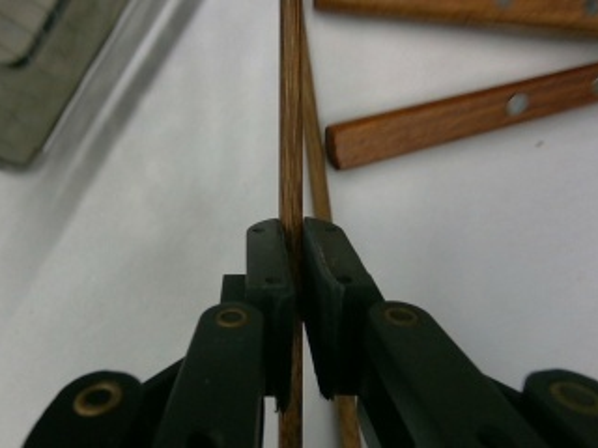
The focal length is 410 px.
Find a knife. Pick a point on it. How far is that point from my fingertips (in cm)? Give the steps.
Where the fingertips would meet: at (292, 251), depth ≈ 11.4 cm
Knife: at (363, 140), depth ≈ 13.6 cm
Forward = object depth - fingertip depth = 13.6 - 11.4 = 2.2 cm
Right of the fingertips ≈ 2.6 cm
Down from the fingertips ≈ -3.6 cm
Total distance = √(forward² + right² + down²) = √(2.2² + 2.6² + (-3.6)²) = 5.0 cm
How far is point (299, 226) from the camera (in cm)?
9.8
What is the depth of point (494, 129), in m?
0.135
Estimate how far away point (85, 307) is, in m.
0.153
